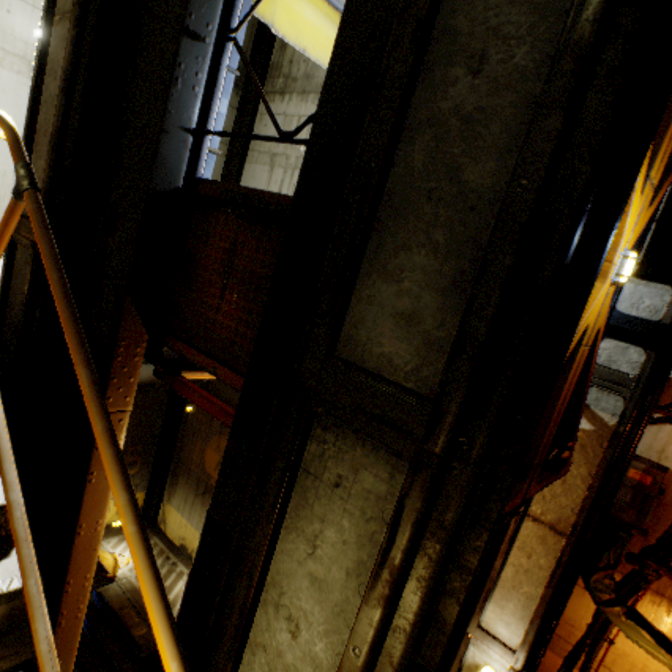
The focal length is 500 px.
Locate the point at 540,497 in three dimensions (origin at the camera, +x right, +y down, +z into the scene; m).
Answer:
(1.98, 1.61, 5.28)

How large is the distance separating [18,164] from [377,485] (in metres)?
2.42

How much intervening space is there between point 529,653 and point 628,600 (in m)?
2.54

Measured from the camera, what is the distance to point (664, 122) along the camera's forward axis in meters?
3.09

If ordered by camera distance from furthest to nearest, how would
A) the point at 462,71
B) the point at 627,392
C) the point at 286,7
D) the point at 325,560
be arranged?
the point at 627,392 → the point at 286,7 → the point at 325,560 → the point at 462,71

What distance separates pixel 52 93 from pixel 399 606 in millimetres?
3689

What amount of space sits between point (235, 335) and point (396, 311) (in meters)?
1.61

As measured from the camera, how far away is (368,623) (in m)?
1.62

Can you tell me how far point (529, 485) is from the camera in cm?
356

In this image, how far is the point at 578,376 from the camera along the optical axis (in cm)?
383

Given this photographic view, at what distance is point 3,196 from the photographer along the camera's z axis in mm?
8358

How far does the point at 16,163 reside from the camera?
2.50m

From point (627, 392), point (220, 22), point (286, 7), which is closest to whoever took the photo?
point (220, 22)

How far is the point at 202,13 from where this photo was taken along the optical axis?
9.89ft

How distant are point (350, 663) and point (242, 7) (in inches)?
179

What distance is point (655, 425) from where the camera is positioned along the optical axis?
702 cm

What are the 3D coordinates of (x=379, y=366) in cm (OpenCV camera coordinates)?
(13, 10, 170)

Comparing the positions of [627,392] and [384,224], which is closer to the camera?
[384,224]

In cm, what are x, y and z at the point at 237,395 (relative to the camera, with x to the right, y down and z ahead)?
(-215, 126, 1050)

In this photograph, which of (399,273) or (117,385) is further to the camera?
(117,385)

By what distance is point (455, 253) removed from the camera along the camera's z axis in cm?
157

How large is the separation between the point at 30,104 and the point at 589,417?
538 centimetres

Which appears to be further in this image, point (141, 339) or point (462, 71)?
point (141, 339)
